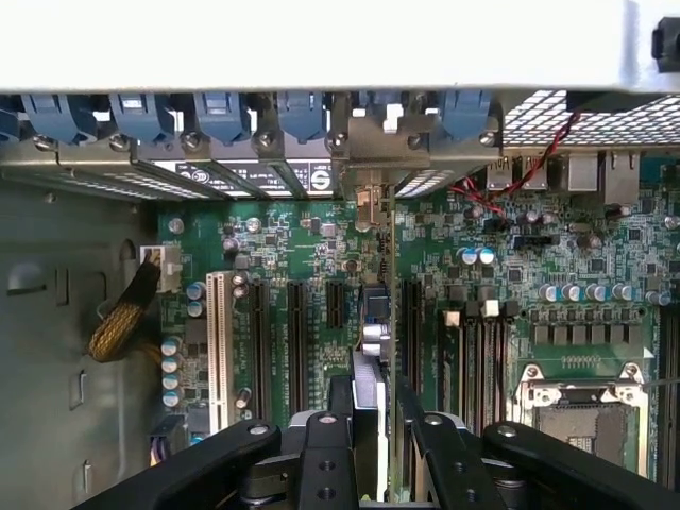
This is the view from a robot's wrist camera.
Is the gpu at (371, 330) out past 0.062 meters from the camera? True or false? True
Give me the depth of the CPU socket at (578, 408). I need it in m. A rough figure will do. Around 0.23 meters
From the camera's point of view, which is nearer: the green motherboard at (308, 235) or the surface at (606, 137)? The surface at (606, 137)
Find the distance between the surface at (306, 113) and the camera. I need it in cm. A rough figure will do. Around 10 centimeters
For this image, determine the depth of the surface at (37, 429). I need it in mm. Around 145 millimeters
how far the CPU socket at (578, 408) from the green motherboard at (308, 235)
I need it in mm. Around 176 millimeters
